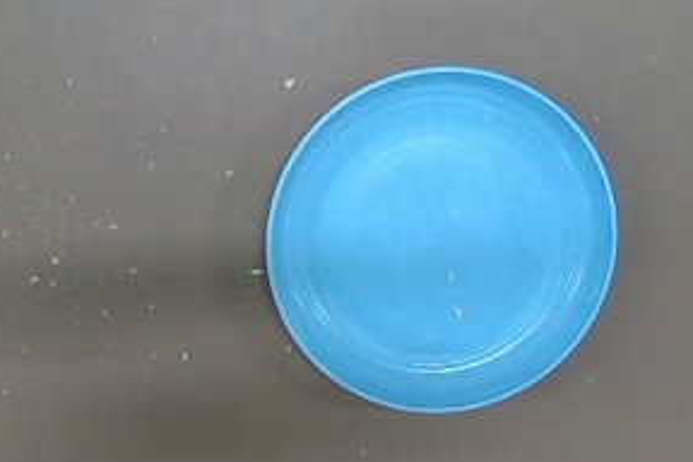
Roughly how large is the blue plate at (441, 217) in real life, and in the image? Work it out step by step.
Actual span ≈ 19.7 cm
Opposite edges: (268, 239), (614, 239)
Apparent span = 614 − 268 = 346 px
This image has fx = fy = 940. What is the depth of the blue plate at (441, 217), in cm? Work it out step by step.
Depth = focal length × actual span / apparent span = 940 × 19.7 / 346 = 53.5 cm
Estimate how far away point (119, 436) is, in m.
0.577
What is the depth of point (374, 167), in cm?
53.4
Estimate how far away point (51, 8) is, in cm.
52.2
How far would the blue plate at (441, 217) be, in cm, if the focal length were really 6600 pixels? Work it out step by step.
Depth = focal length × actual span / apparent span = 6600 × 19.7 / 346 = 375.8 cm
